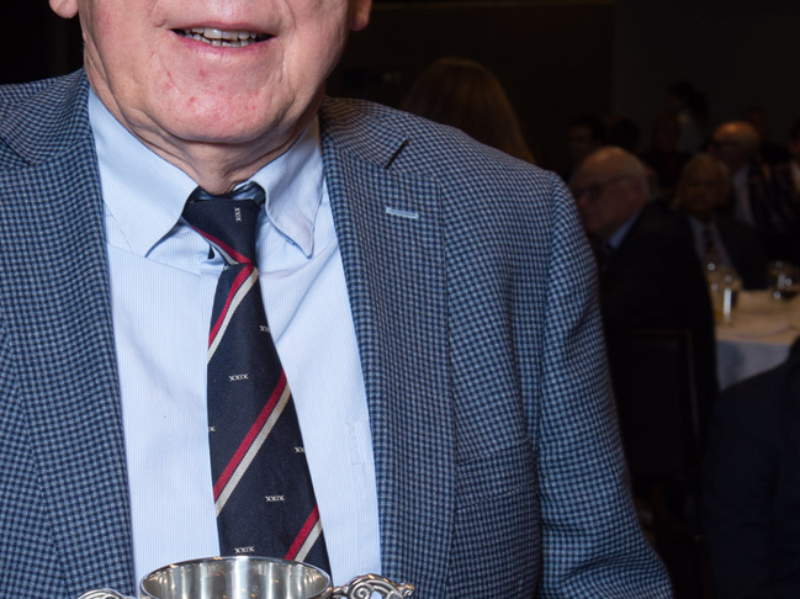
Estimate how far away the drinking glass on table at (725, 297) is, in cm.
551.6
